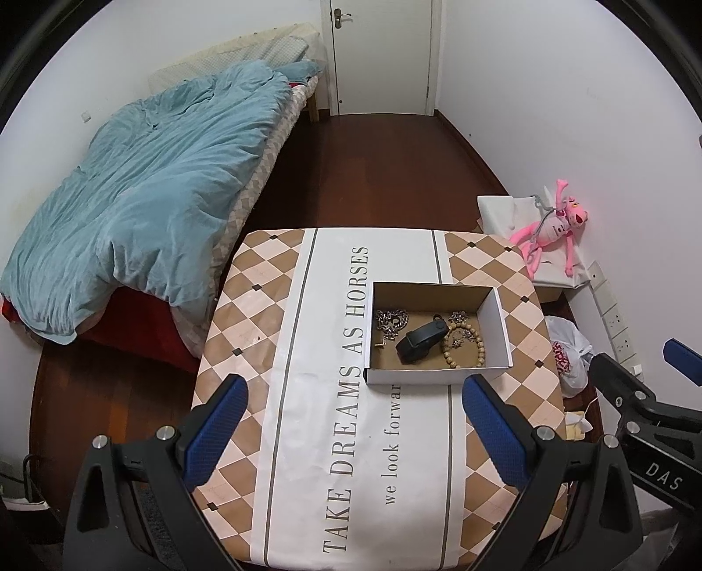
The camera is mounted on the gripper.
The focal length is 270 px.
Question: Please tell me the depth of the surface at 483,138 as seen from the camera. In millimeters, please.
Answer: 1308 millimetres.

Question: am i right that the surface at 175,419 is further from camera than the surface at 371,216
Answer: No.

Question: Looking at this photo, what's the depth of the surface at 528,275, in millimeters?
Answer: 439 millimetres.

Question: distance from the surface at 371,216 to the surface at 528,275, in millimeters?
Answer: 872 millimetres.

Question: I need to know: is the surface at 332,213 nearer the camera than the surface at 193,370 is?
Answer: No.

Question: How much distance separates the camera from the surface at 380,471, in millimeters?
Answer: 286 millimetres.

